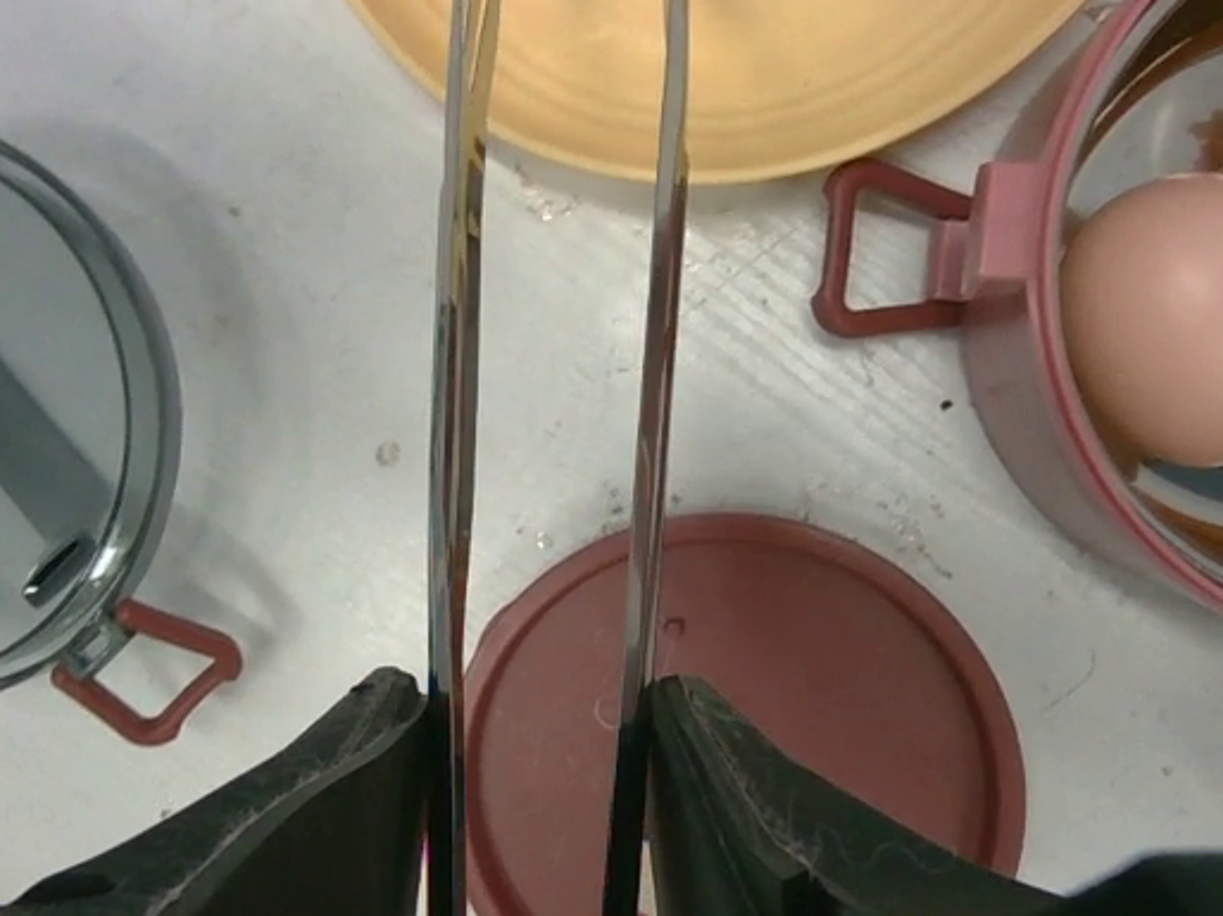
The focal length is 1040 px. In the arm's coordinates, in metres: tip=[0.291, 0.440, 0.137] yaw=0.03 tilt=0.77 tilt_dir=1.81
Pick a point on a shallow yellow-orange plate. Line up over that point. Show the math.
Shallow yellow-orange plate: pixel (831, 70)
Going straight down, the gripper lands at: (631, 571)
Error right in the image ≈ 0.046 m
Error up in the image ≈ 0.118 m
Image right, in the arm's axes = (cos(yaw), sin(yaw)) = (cos(0.03), sin(0.03)) = (1.000, 0.030)
Image up, in the arm's axes = (-sin(yaw), cos(yaw)) = (-0.030, 1.000)
Move = error right × image right + error up × image up = 0.046 × (1.000, 0.030) + 0.118 × (-0.030, 1.000) = (0.042, 0.119) m
New position = tip + move = (0.291, 0.440) + (0.042, 0.119) = (0.333, 0.559) m
Distance to move = √(0.042² + 0.119²) = 0.126 m
Lined up to begin with (within 0.02 m)? 0.126 ≥ 0.02, so no
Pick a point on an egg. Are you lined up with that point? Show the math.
Egg: pixel (1188, 272)
Going straight down, the gripper lands at: (631, 571)
Error right in the image ≈ 0.111 m
Error up in the image ≈ 0.067 m
Image right, in the arm's axes = (cos(yaw), sin(yaw)) = (cos(0.03), sin(0.03)) = (1.000, 0.030)
Image up, in the arm's axes = (-sin(yaw), cos(yaw)) = (-0.030, 1.000)
Move = error right × image right + error up × image up = 0.111 × (1.000, 0.030) + 0.067 × (-0.030, 1.000) = (0.109, 0.070) m
New position = tip + move = (0.291, 0.440) + (0.109, 0.070) = (0.400, 0.510) m
Distance to move = √(0.109² + 0.070²) = 0.130 m
Lined up (within 0.02 m)? 0.130 ≥ 0.02, so no
